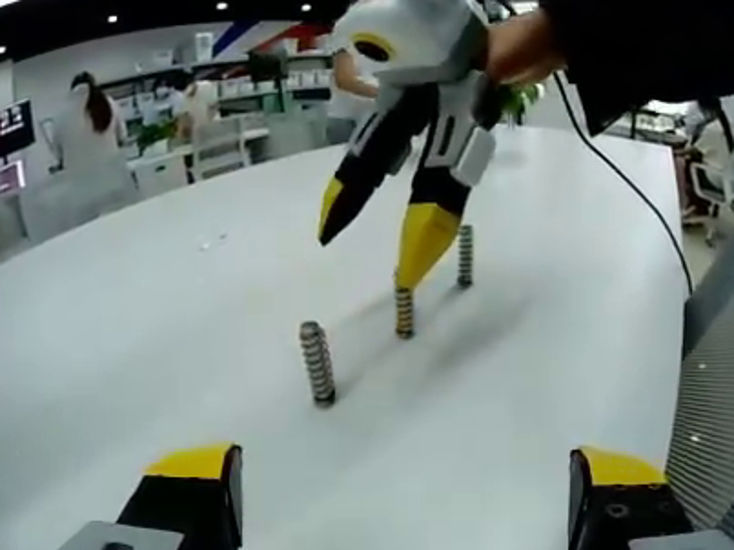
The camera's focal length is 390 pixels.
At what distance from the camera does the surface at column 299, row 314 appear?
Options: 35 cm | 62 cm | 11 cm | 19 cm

35 cm

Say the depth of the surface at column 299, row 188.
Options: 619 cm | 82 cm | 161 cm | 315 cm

82 cm

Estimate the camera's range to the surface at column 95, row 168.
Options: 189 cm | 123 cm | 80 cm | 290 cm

123 cm

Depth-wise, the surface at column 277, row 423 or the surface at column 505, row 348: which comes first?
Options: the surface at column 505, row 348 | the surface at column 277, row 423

the surface at column 277, row 423

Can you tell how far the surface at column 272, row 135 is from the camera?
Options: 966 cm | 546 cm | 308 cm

308 cm

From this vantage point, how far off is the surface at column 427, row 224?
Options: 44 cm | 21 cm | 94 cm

21 cm

